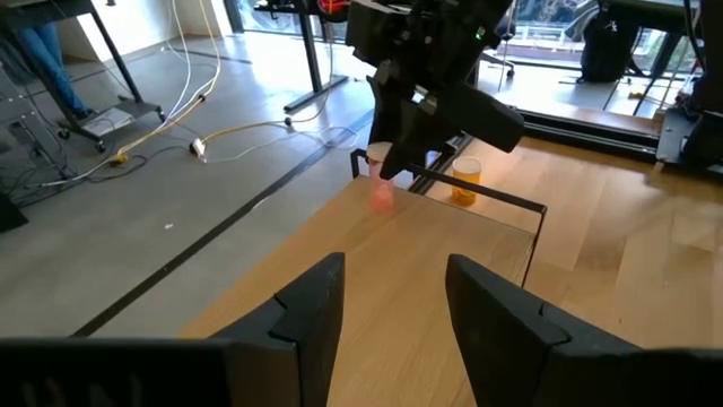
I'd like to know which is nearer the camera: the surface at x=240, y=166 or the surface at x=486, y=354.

The surface at x=486, y=354.

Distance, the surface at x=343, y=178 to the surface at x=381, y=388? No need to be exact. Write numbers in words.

Two hundred centimetres.

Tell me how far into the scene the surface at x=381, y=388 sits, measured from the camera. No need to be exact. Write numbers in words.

Twenty-four centimetres.

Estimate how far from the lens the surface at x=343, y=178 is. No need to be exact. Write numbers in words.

Two hundred twenty-one centimetres.

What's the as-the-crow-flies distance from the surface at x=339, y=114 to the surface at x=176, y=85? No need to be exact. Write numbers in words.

One hundred ninety-three centimetres.

